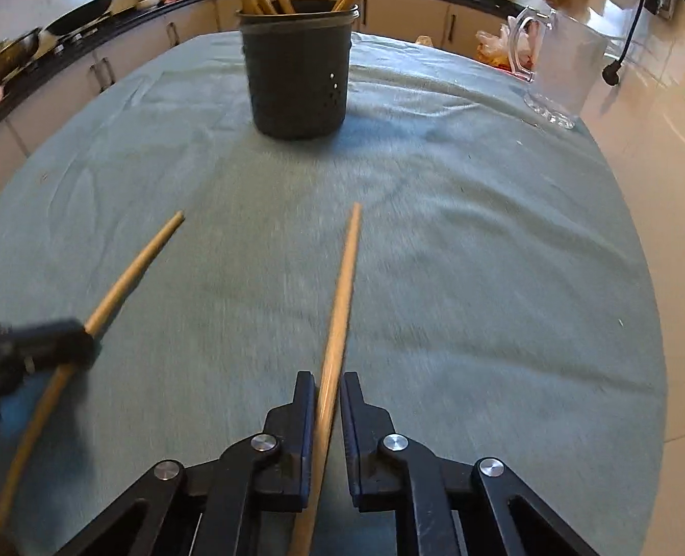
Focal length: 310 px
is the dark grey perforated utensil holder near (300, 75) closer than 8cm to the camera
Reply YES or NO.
NO
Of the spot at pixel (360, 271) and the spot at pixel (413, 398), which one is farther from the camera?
the spot at pixel (360, 271)
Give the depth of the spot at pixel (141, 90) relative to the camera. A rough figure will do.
29cm
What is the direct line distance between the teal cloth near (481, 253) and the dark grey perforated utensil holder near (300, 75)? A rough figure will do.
16cm
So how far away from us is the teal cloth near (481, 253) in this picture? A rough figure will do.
17cm
